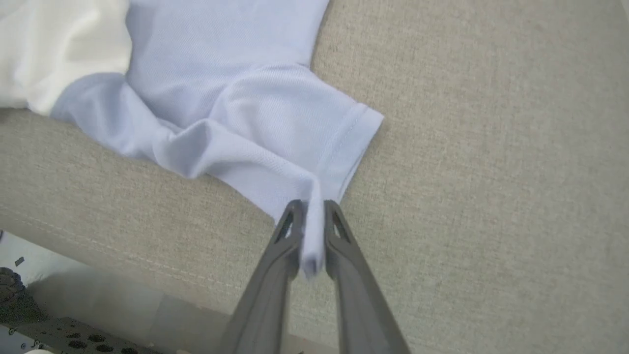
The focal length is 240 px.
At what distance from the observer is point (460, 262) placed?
151 millimetres

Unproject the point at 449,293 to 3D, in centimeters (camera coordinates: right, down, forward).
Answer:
(8.6, 7.4, 15.0)

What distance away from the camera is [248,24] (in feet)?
0.546

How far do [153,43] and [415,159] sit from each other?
0.193 meters

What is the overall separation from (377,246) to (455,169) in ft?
0.236

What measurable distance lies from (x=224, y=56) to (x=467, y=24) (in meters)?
0.186

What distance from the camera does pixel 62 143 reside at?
163 mm

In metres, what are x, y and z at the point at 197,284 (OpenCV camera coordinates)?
(-0.074, 0.070, 0.154)

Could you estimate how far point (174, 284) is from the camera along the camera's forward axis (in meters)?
0.156

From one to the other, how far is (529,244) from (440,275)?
64 millimetres

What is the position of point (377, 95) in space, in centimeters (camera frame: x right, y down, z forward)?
(4.4, -5.5, 16.5)

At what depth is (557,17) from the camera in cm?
20.2

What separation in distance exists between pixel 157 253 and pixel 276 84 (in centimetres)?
13.3

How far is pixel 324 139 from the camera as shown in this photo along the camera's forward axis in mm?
150

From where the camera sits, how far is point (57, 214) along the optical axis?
0.527ft

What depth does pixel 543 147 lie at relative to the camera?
0.164 meters

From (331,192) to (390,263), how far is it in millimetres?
58

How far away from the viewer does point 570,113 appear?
0.174m
